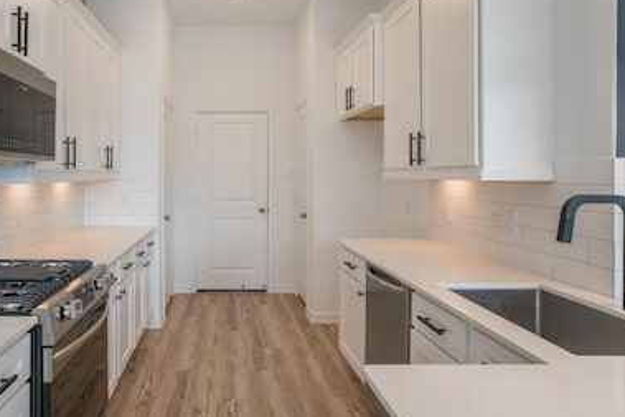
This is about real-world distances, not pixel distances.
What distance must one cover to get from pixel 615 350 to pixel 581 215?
552 mm

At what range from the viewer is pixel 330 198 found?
15.3 feet

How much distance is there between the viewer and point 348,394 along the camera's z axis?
3.18m

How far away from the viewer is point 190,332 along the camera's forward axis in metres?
4.27

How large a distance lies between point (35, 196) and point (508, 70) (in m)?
2.74

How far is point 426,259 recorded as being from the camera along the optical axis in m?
2.80

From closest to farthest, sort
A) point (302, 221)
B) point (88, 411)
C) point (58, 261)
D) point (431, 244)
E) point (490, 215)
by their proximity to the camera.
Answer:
point (88, 411), point (58, 261), point (490, 215), point (431, 244), point (302, 221)

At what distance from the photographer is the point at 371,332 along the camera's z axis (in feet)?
9.48

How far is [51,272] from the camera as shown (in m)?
2.00

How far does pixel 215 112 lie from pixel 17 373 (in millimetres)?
4497

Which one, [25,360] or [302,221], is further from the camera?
[302,221]

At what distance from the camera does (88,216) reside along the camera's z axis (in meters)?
4.13

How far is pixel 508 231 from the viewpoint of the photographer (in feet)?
8.72

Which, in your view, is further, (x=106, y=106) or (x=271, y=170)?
(x=271, y=170)

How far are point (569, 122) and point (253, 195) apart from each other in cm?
399

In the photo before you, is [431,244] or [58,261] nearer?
[58,261]

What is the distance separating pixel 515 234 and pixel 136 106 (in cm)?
314

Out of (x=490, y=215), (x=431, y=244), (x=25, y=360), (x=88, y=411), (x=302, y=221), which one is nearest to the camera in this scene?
(x=25, y=360)

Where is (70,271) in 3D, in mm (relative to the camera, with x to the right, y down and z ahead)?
(-1036, 267, 2079)

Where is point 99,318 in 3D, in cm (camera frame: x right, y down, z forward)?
(-93, 48, 215)

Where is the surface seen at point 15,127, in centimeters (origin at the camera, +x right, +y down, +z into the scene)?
(-113, -31, 181)

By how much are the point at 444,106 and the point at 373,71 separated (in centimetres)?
113

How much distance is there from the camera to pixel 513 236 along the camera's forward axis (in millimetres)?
2615
